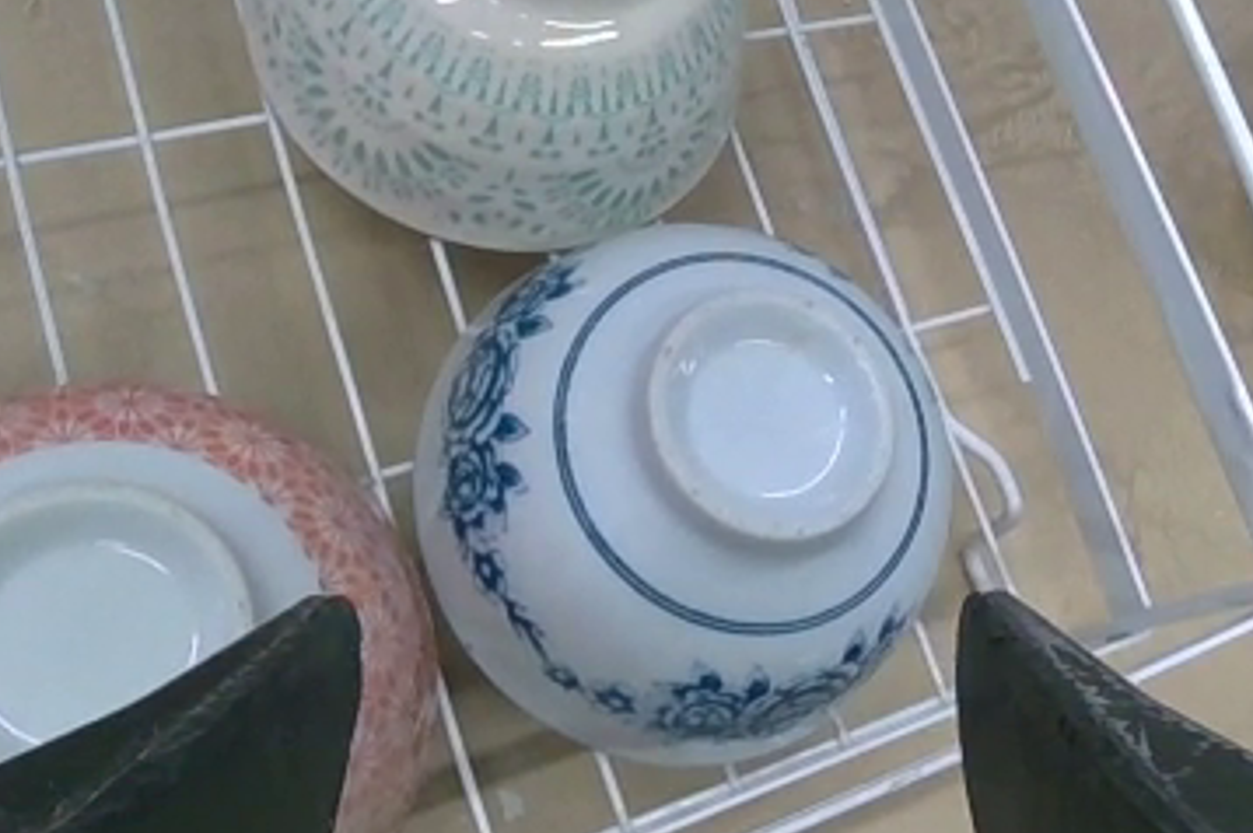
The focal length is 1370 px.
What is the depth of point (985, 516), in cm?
37.5
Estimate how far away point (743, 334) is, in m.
0.257
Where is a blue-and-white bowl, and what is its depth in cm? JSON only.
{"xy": [687, 481], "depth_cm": 24.2}
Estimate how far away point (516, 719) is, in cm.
31.8
